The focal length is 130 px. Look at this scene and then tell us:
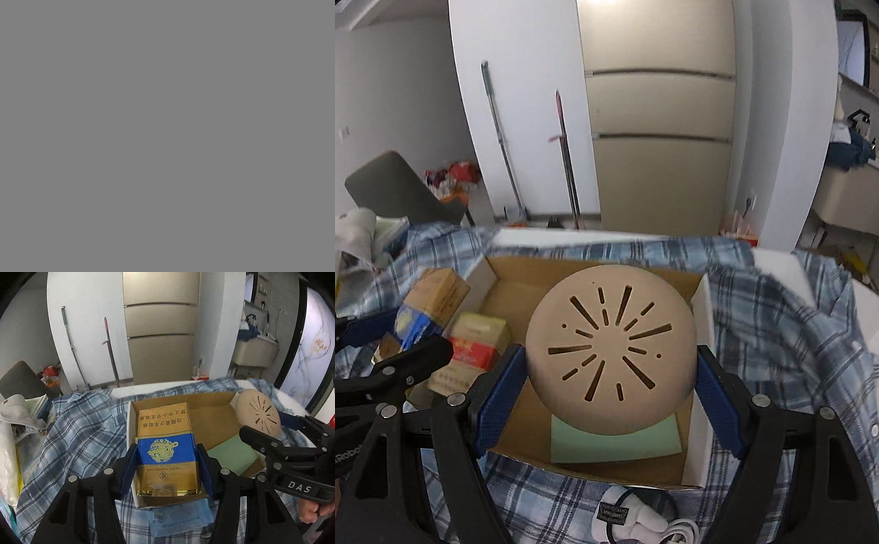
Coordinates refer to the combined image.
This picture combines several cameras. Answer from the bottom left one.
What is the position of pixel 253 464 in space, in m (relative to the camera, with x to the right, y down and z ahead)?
(0.161, 0.097, 0.189)

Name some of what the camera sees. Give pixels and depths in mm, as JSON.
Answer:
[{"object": "cigarette pack", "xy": [166, 450], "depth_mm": 103}]

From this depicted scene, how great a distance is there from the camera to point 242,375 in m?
1.861

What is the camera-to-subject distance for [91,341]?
3.484ft

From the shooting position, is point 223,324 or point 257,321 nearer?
point 223,324

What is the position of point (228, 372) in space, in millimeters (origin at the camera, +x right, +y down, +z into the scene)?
(937, -627, 1756)

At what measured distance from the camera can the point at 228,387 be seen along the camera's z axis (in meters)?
0.344

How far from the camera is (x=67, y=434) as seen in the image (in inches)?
7.82

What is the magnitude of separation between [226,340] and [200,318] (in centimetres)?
41.4

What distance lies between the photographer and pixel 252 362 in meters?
1.210

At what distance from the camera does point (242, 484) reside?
2.41 inches

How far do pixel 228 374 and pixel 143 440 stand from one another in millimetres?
2028

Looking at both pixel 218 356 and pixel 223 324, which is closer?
pixel 223 324

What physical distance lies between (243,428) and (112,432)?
8.59 inches

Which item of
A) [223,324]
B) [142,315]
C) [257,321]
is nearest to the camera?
[142,315]

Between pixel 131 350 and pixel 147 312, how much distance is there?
303mm

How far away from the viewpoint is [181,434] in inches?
4.28

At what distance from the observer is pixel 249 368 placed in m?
1.804
